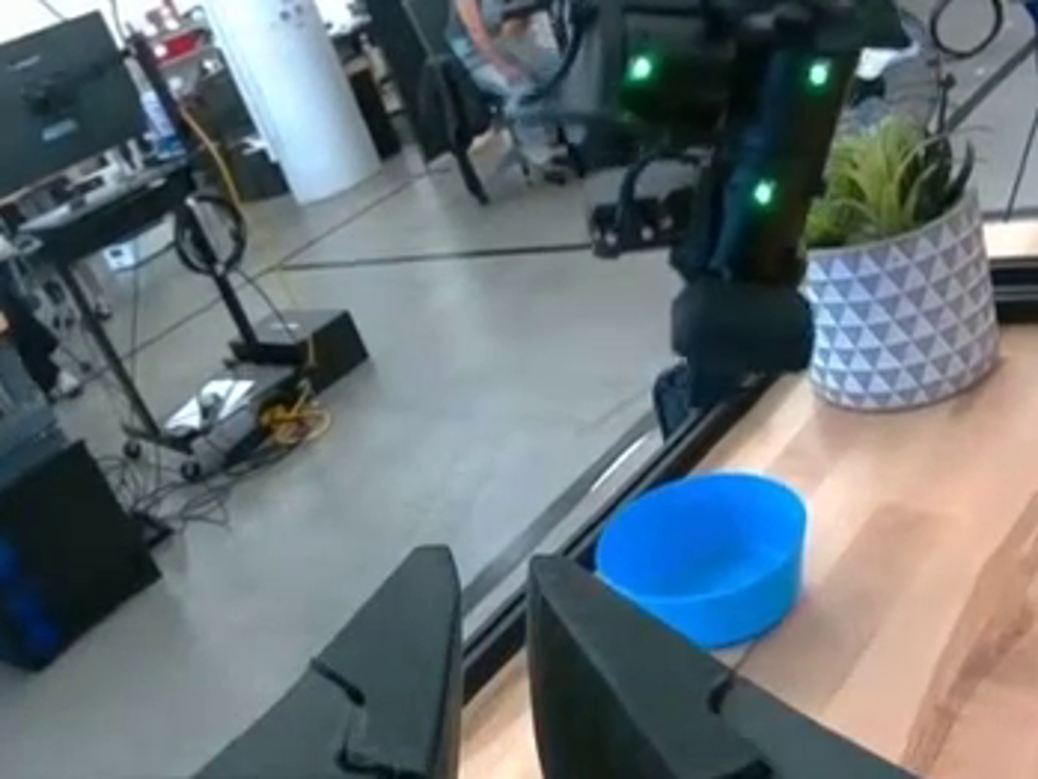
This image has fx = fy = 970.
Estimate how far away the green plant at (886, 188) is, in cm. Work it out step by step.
True span ≈ 7.1 cm
Opposite edges: (863, 131), (903, 230)
Span in the image = √((903 - 863)² + (230 - 131)²) = 107 px
Depth = focal length × true span / span in the image = 970 × 7.1 / 107 = 64.4 cm
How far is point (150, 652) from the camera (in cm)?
268.6
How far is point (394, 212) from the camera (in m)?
5.77
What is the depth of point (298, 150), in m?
5.91
